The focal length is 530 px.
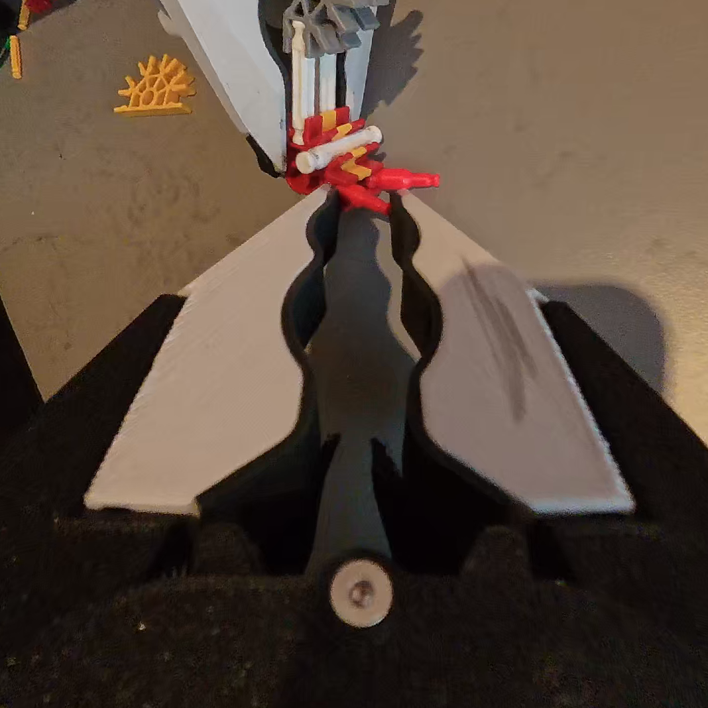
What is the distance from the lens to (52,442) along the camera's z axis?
7.4 cm

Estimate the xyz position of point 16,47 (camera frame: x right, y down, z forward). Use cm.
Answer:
(-17.2, -15.8, 24.9)

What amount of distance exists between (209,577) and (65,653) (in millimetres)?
13

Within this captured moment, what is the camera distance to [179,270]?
195 mm

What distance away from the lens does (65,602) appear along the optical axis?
61 millimetres

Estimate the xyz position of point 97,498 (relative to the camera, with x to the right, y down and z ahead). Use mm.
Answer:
(-30, 16, 69)

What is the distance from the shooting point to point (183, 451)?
73 millimetres

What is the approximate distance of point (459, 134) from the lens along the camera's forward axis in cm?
14.8

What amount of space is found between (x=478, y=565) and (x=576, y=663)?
0.012 meters

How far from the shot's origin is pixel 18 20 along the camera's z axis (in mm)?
253

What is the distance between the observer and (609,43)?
13.0cm

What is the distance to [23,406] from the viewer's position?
21.6 centimetres

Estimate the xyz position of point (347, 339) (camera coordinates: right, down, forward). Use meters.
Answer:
(-0.002, -0.007, 0.163)

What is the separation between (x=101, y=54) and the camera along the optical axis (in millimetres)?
223
